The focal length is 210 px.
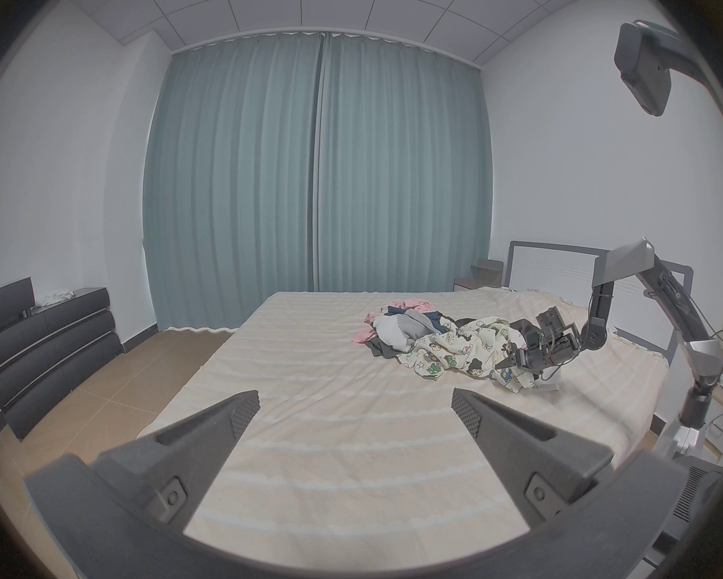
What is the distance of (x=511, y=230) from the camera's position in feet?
5.25

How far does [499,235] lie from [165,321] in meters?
3.35

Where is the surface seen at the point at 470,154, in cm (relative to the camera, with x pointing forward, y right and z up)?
(165.5, 106.9, 131.7)

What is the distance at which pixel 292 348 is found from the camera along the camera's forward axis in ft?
2.24

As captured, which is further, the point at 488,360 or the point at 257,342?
the point at 257,342

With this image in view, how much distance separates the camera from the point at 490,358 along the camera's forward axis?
1.692 feet

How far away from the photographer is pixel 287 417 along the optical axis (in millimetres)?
387

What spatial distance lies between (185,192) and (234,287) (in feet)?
3.06

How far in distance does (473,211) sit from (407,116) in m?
1.08

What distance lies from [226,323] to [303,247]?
1010 millimetres

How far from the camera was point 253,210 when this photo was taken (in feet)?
4.80

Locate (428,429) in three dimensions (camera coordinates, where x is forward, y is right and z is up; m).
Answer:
(0.367, 0.142, -0.290)

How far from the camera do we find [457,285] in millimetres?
1923

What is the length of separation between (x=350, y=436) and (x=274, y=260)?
1.51 metres

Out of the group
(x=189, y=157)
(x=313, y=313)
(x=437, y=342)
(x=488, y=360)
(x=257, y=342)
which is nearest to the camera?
(x=488, y=360)

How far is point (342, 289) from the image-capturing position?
5.691 ft

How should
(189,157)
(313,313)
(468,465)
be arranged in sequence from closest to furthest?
(468,465)
(313,313)
(189,157)

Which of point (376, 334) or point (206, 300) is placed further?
point (206, 300)

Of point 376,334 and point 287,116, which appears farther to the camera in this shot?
point 287,116

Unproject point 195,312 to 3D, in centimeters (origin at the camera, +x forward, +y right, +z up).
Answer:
(156.6, -152.6, -20.8)

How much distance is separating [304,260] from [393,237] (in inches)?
30.15

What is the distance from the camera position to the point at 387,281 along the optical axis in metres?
1.81

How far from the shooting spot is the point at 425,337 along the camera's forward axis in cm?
64.2
